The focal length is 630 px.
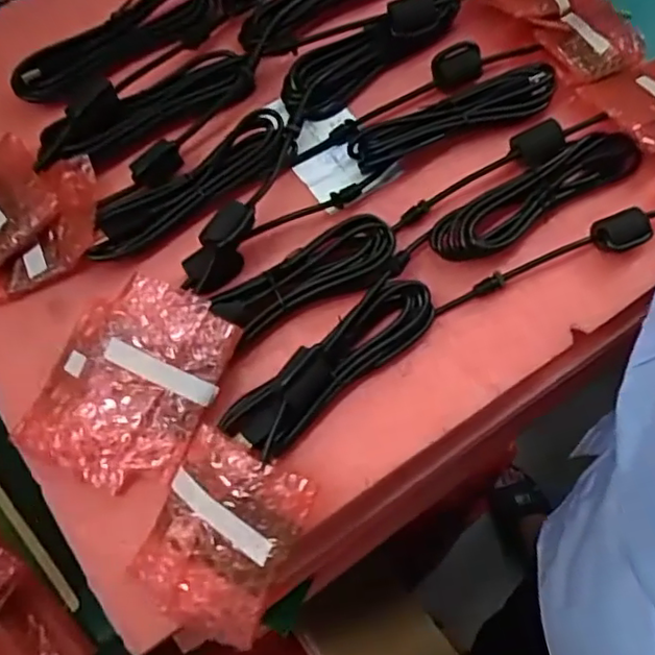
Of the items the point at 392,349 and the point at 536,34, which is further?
the point at 536,34

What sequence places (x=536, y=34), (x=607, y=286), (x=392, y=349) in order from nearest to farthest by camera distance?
(x=392, y=349), (x=607, y=286), (x=536, y=34)

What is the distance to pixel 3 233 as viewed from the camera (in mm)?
373

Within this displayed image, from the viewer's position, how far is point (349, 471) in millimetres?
345

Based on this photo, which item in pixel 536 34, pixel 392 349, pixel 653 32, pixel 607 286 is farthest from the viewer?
pixel 653 32

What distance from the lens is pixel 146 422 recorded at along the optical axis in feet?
1.102

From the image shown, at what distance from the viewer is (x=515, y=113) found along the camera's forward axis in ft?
1.393

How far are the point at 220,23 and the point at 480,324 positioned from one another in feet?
0.913

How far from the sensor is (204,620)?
1.049ft

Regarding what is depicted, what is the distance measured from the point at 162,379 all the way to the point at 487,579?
95.3 cm

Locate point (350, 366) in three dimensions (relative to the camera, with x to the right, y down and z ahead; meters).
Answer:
(0.013, 0.022, 0.353)

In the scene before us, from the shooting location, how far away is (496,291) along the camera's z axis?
1.263ft

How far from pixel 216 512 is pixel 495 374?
0.575 ft

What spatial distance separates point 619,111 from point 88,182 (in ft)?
1.138

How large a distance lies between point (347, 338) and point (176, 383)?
9.7 centimetres

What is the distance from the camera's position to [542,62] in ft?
1.439

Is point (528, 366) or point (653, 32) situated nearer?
point (528, 366)

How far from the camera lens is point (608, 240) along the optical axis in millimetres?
398

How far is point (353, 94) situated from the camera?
44.3 cm

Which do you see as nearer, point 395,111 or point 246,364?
point 246,364

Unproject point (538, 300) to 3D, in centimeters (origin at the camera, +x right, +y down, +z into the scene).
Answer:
(13.0, -1.6, 38.9)

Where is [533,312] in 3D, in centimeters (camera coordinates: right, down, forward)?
(12.6, -0.9, 38.6)

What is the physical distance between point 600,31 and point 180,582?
46.4 cm
